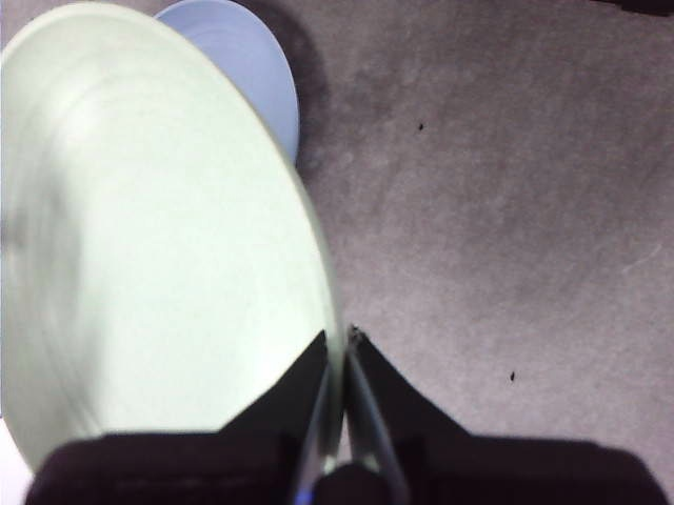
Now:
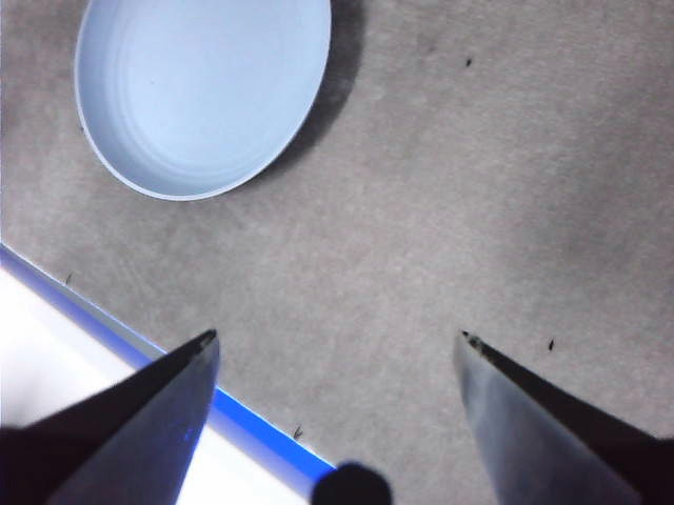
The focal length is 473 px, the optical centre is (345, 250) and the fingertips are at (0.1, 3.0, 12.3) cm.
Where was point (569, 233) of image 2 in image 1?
[519, 276]
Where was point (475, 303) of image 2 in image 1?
[445, 340]
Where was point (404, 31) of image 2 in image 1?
[364, 101]
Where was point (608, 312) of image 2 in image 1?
[559, 346]
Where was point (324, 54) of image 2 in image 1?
[296, 127]
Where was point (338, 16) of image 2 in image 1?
[308, 91]
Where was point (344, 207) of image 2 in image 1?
[329, 259]
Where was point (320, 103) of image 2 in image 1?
[301, 168]
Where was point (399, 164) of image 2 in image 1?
[371, 219]
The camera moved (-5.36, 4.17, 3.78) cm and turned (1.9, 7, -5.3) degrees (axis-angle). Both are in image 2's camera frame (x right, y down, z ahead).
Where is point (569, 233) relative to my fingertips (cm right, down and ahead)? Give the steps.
In image 1: (519, 276)
Lens distortion: small
Corrected for the turn = (519, 276) rotated by (-1.9, -7, 5.3) degrees = (453, 303)
Parallax in x = 453 − 569 = -116 px
Pixels from centre = 453 − 345 = 108 px
Depth = (focal length × move right − pixels from centre × move ahead) / parallax = (473 × (-5.36) − 108 × 3.78) / (-116) = (-2535.28 − 408.24) / (-116) = -2943.52 / (-116) = 25.4 cm
Right of the camera ≈ 11.9 cm
Down from the camera ≈ -1.0 cm
From the fingertips = (right, down, depth) − fingertips = (11.9, -1.0, 25.4) − (0.1, 3.0, 12.3) = (11.8, -4.0, 13.1) cm
Would the fingertips close on that exact spot? no
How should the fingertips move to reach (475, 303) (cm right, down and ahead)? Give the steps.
In image 1: (445, 340)
Lens distortion: small
Corrected for the turn = (445, 340) rotated by (-1.9, -7, 5.3) degrees = (377, 361)
Parallax in x = 377 − 475 = -98 px
Pixels from centre = 377 − 345 = 32 px
Depth = (focal length × move right − pixels from centre × move ahead) / parallax = (473 × (-5.36) − 32 × 3.78) / (-98) = (-2535.28 − 120.96) / (-98) = -2656.24 / (-98) = 27.1 cm
Right of the camera = (x − centre x) × depth / focal length = (475 − 345) × 27.1 / 473 = 7.4 cm
Down from the camera = (y − centre y) × depth / focal length = (303 − 250) × 27.1 / 473 = 3.0 cm
From the fingertips = (right, down, depth) − fingertips = (7.4, 3.0, 27.1) − (0.1, 3.0, 12.3) = (7.3, 0.0, 14.8) cm
Would the fingertips close on that exact spot? no
